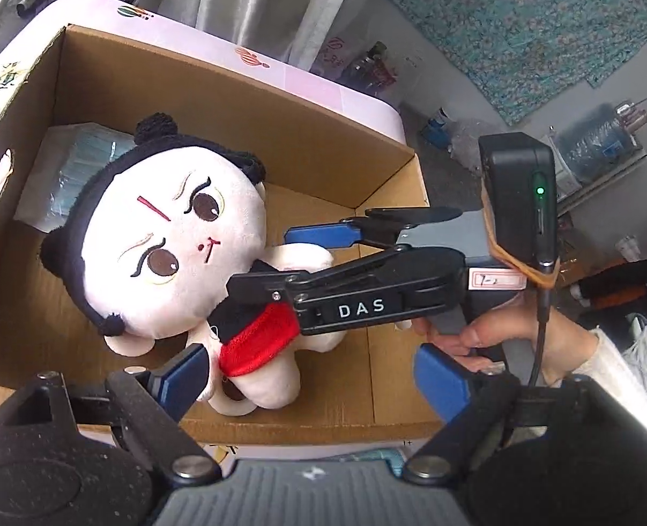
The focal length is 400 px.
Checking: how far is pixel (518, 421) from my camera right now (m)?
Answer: Approximately 0.083 metres.
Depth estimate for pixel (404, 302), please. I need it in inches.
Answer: About 8.0 inches from the camera.
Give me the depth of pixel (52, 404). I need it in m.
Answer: Pixel (52, 404) sits about 0.069 metres away.
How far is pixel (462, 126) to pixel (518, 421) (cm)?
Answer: It comes to 183.1 centimetres.
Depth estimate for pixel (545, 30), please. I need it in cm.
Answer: Around 124.8 centimetres.
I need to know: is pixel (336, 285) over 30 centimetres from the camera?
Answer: no
